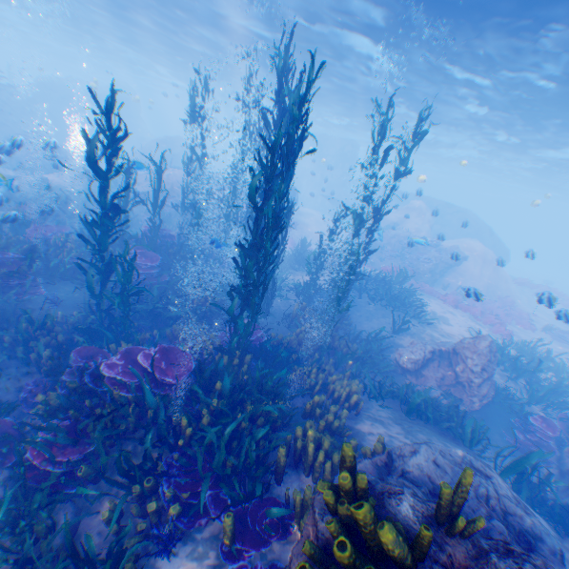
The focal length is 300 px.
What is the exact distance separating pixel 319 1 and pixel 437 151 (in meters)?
34.3

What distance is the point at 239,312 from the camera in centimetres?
771

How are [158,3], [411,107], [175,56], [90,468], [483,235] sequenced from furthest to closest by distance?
[483,235] → [175,56] → [411,107] → [158,3] → [90,468]

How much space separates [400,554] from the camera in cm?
278

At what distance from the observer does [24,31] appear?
38.7 m

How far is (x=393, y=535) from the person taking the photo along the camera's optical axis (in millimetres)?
2847

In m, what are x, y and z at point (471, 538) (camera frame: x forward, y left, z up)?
(3.16, -1.94, -2.65)

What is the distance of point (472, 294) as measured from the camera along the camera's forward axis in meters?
10.2

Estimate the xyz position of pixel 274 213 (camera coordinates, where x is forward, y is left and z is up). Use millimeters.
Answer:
(6529, 232, 1486)

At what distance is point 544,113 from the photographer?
65.4 ft

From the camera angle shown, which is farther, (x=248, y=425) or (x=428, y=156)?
(x=428, y=156)

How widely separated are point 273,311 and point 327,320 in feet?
7.36

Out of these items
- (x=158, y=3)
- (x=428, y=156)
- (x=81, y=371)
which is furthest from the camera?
(x=428, y=156)

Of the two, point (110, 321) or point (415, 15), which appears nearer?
point (110, 321)

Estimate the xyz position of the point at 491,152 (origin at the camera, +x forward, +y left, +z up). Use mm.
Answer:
(34709, -22830, 14467)

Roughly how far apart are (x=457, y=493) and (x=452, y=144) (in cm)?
4104

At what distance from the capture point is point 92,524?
15.3 ft

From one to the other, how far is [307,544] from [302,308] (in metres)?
9.19

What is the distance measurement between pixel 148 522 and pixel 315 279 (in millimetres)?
9962

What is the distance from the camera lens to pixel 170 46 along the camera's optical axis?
90.3 feet

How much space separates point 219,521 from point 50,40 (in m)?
57.7

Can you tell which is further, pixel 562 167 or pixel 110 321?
pixel 562 167

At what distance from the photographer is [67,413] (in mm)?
6037
